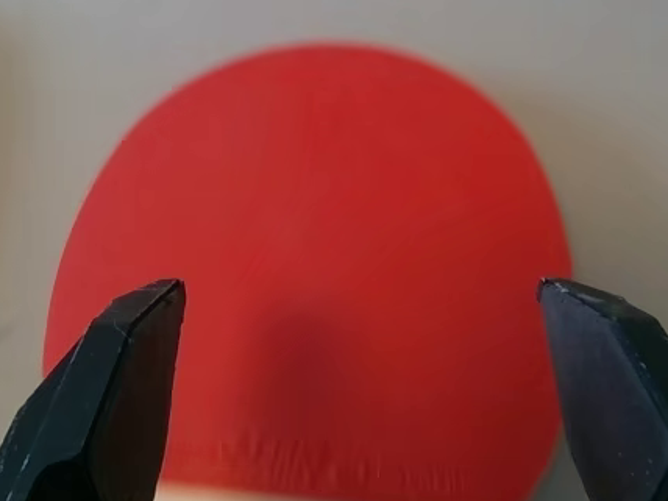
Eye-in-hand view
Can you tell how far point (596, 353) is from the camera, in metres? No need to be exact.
0.10 metres

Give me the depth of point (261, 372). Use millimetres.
156 millimetres

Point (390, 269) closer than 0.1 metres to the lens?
no

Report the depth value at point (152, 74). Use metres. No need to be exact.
0.22 metres

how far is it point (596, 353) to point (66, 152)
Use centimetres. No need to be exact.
18 centimetres

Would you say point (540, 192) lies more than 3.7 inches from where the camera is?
yes

